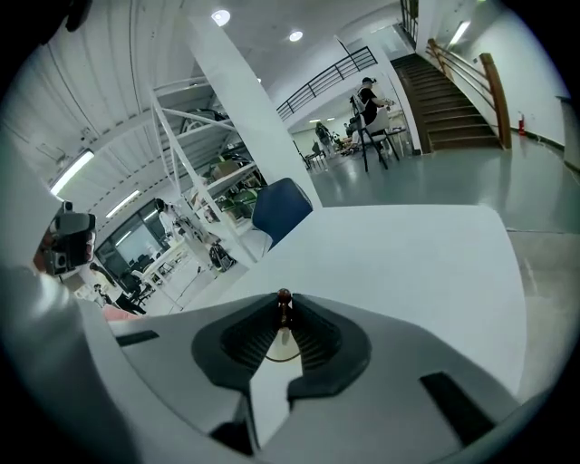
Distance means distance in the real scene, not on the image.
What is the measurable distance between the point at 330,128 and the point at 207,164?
626.7 centimetres

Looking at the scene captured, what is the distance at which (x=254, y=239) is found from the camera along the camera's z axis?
202.1 cm

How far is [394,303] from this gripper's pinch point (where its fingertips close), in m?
0.201

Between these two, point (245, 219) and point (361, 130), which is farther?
point (361, 130)

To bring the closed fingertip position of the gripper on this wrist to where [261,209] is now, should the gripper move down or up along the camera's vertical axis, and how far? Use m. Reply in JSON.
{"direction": "up", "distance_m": 0.195}

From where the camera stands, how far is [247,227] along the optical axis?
3.614 feet

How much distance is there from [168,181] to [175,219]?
382.7cm

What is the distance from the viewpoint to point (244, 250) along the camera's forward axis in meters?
1.023

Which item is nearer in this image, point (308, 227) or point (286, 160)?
point (308, 227)

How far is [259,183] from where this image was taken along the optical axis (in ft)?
4.742

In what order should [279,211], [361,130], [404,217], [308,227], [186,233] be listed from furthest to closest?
[186,233]
[361,130]
[279,211]
[308,227]
[404,217]

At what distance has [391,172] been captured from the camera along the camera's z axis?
1.468 metres

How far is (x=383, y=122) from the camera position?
4.322ft

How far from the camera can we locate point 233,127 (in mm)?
900

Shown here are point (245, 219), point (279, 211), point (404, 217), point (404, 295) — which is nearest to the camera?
point (404, 295)

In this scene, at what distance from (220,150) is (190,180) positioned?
73.5 centimetres

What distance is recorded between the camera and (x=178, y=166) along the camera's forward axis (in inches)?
42.08

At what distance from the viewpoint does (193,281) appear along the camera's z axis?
90.06 inches

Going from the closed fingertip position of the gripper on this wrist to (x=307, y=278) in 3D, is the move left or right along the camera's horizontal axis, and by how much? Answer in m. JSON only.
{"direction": "right", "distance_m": 0.051}

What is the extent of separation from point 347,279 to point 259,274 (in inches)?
10.63

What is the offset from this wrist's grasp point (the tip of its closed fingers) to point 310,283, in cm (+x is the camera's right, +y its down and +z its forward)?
(5.6, 7.1, 19.4)

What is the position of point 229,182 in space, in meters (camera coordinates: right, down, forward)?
(-0.549, -0.433, 1.172)

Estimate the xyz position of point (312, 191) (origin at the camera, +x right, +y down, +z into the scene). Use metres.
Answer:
(0.189, -0.310, 1.092)

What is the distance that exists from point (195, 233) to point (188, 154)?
5.784ft

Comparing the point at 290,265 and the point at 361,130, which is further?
the point at 361,130

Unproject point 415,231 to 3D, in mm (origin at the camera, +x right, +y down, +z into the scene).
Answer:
(293, 5, 252)

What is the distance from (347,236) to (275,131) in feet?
3.010
